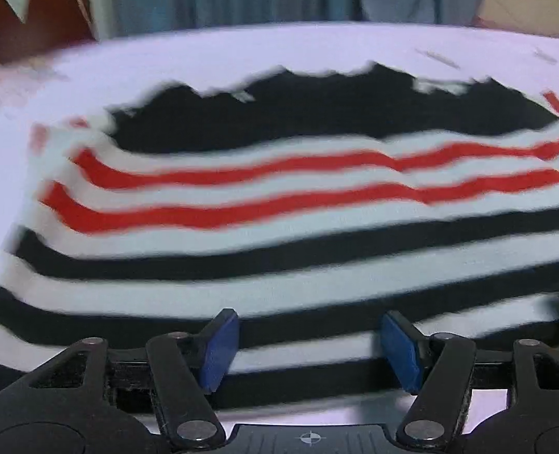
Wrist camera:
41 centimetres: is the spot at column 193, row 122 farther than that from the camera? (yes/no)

no

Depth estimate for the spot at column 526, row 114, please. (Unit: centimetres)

approximately 26.4 centimetres

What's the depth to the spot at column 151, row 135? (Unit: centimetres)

approximately 26.1 centimetres

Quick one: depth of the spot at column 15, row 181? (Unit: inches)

approximately 9.0 inches

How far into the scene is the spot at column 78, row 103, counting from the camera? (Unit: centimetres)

approximately 30.9 centimetres

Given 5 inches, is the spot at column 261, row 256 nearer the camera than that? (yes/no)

no

